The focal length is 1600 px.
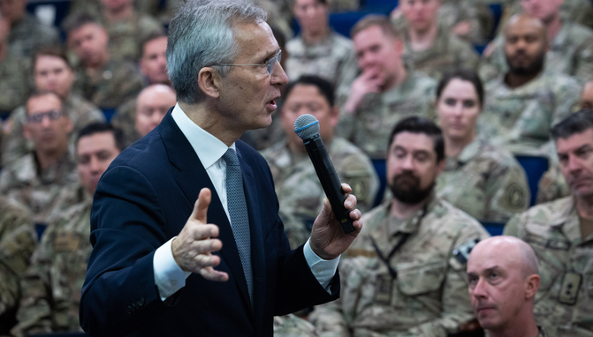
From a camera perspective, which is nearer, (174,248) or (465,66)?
(174,248)

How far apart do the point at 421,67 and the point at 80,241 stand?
3.60m

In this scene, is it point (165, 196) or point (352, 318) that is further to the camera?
point (352, 318)

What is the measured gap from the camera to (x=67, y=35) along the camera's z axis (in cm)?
1092

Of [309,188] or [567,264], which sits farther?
[309,188]

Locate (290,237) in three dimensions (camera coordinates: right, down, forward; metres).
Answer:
(-0.02, 0.24, 5.46)

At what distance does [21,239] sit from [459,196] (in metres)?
1.76

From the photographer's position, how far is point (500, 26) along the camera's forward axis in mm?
9680

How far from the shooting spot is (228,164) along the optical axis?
2.73 metres

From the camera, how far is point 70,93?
30.8 ft

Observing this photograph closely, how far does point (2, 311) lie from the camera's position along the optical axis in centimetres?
588

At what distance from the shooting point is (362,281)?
17.7 feet

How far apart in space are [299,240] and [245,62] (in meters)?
2.97

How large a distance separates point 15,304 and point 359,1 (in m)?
6.42

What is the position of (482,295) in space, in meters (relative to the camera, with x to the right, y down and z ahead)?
(0.48, 0.33, 4.12)

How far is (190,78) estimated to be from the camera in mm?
2595

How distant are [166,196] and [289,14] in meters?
9.12

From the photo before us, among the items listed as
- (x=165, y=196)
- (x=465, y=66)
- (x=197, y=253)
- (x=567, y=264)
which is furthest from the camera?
(x=465, y=66)

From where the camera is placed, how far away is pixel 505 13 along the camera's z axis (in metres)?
9.77

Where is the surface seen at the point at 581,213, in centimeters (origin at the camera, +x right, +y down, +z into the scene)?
(91, 15, 511)

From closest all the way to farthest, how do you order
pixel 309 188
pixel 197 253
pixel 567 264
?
pixel 197 253 → pixel 567 264 → pixel 309 188

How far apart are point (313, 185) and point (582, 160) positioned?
1.94m

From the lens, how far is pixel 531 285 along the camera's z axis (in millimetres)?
4180
